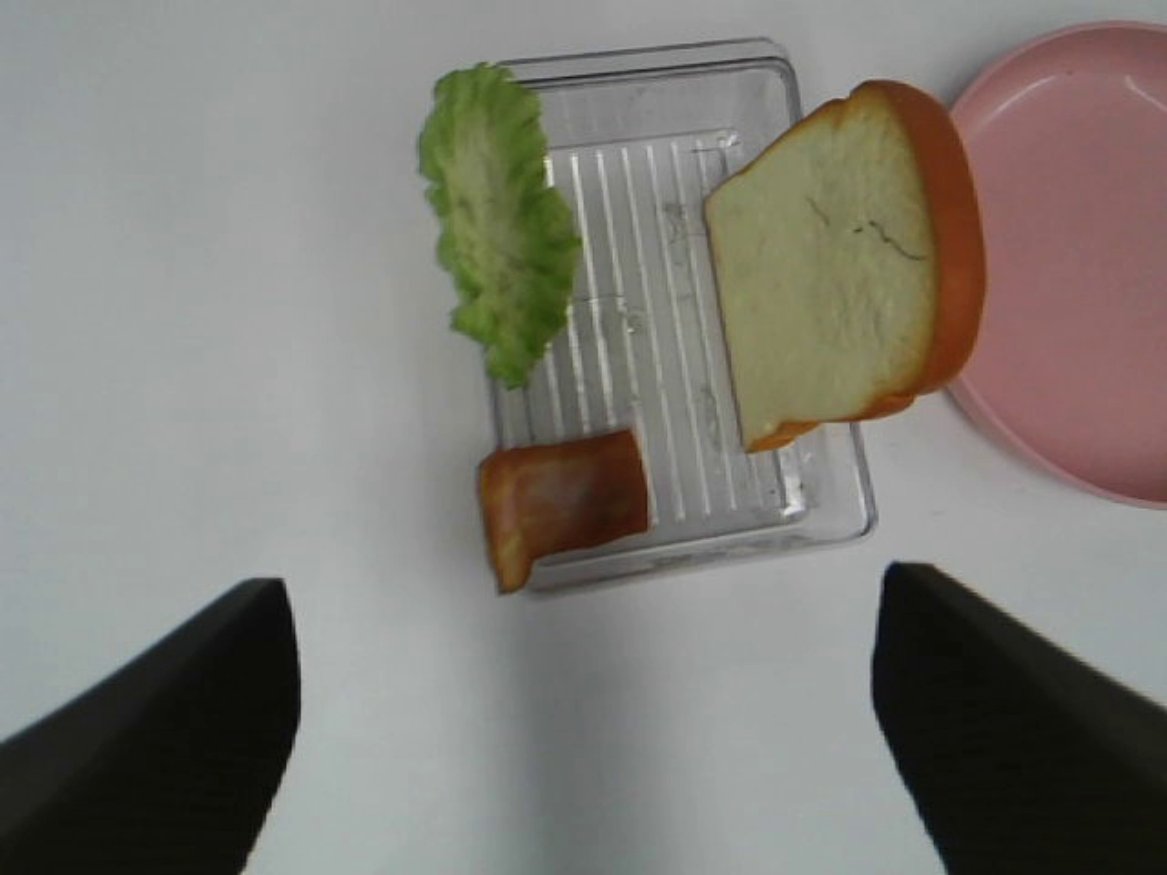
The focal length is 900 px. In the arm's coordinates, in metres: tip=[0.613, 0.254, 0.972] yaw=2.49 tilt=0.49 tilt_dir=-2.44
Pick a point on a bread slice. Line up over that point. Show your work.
Bread slice: pixel (845, 237)
Where the gripper would land: (502, 549)
Error right in the image ≈ 0.104 m
Error up in the image ≈ 0.103 m
Image right, in the arm's axes = (cos(yaw), sin(yaw)) = (cos(2.49), sin(2.49)) = (-0.795, 0.606)
Image up, in the arm's axes = (-sin(yaw), cos(yaw)) = (-0.606, -0.795)
Move = error right × image right + error up × image up = 0.104 × (-0.795, 0.606) + 0.103 × (-0.606, -0.795) = (-0.145, -0.019) m
New position = tip + move = (0.613, 0.254) + (-0.145, -0.019) = (0.468, 0.235) m
Distance to move = √((-0.145)² + (-0.019)²) = 0.146 m
Already lined up (within 0.02 m)? 0.146 ≥ 0.02, so no
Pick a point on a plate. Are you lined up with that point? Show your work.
Plate: pixel (1063, 123)
Where the gripper would land: (502, 549)
Error right in the image ≈ 0.250 m
Error up in the image ≈ 0.190 m
Image right, in the arm's axes = (cos(yaw), sin(yaw)) = (cos(2.49), sin(2.49)) = (-0.795, 0.606)
Image up, in the arm's axes = (-sin(yaw), cos(yaw)) = (-0.606, -0.795)
Move = error right × image right + error up × image up = 0.250 × (-0.795, 0.606) + 0.190 × (-0.606, -0.795) = (-0.314, 0.000) m
New position = tip + move = (0.613, 0.254) + (-0.314, 0.000) = (0.299, 0.254) m
Distance to move = √((-0.314)² + 0.000²) = 0.314 m
Lined up (within 0.02 m)? 0.314 ≥ 0.02, so no
